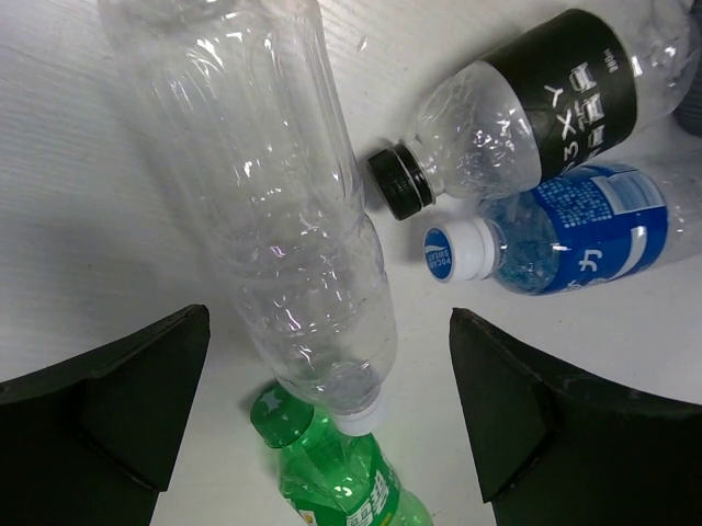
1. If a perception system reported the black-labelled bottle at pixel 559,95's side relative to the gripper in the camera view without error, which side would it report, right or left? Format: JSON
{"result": "right"}
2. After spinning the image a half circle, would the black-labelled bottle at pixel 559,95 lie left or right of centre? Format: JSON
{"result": "left"}
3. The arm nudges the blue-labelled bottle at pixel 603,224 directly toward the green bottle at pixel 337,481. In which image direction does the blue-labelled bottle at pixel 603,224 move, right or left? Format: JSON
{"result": "left"}
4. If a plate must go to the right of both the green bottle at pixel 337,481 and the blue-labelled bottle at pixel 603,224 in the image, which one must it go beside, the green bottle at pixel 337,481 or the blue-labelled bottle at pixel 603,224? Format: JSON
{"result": "the blue-labelled bottle"}
